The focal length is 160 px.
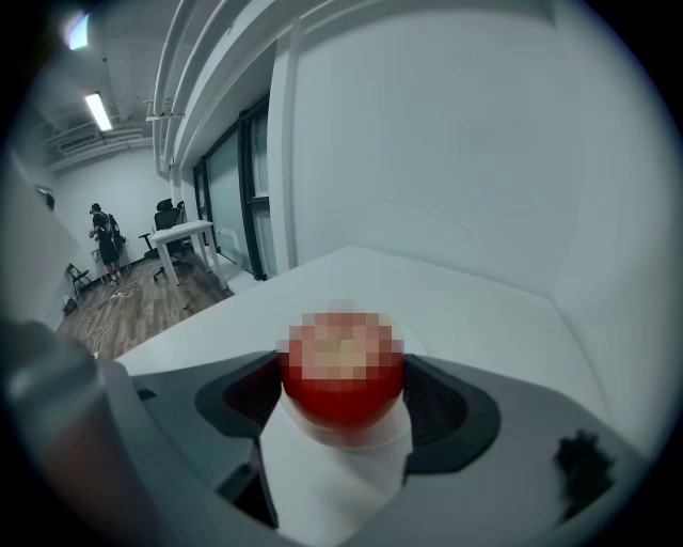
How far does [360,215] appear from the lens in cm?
49.4

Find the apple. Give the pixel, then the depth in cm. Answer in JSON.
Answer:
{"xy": [343, 374], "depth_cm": 6.6}

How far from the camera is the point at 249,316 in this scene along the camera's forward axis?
210 millimetres

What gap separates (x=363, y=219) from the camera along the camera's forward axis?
1.620 feet

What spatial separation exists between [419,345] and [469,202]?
0.360 m

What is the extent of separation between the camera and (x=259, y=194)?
4.317 feet

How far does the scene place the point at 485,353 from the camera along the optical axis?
0.486 feet

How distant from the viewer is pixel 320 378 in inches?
2.57

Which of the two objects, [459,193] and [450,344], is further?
[459,193]

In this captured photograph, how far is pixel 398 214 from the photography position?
0.423 metres

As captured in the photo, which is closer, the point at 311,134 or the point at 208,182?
the point at 311,134

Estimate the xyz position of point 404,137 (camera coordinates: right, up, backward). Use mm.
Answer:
(161, 356, -329)

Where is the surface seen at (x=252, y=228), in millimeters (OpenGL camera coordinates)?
(-928, 470, -1489)

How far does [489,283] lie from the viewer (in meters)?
0.304

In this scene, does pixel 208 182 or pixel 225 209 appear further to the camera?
pixel 208 182

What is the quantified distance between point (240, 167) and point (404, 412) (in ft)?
6.030

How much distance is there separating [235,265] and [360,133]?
7.944 feet

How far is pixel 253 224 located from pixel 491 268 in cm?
180.9

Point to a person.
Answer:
(106, 247)
